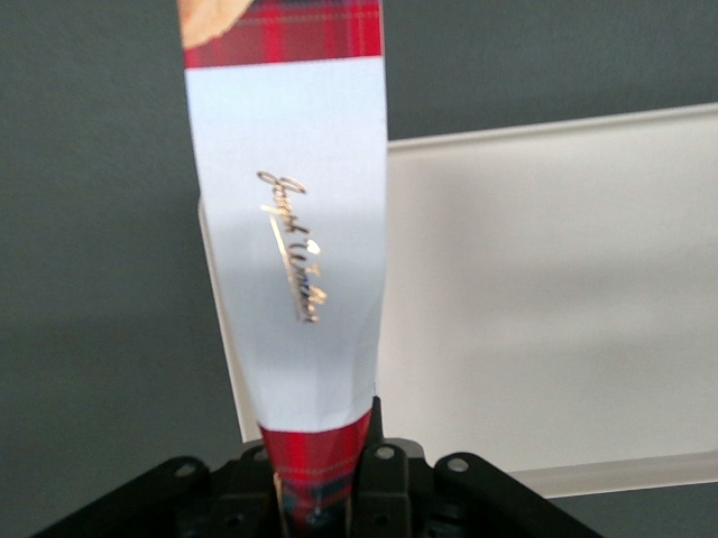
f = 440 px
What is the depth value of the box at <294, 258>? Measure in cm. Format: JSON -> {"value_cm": 8.0}
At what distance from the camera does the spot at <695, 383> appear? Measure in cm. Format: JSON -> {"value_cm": 31.8}
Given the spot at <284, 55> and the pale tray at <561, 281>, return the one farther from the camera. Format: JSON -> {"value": "pale tray at <561, 281>"}
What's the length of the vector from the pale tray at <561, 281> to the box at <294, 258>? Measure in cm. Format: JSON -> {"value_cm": 26.9}
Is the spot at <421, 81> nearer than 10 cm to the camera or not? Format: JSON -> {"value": false}
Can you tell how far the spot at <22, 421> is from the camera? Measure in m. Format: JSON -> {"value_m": 0.327}
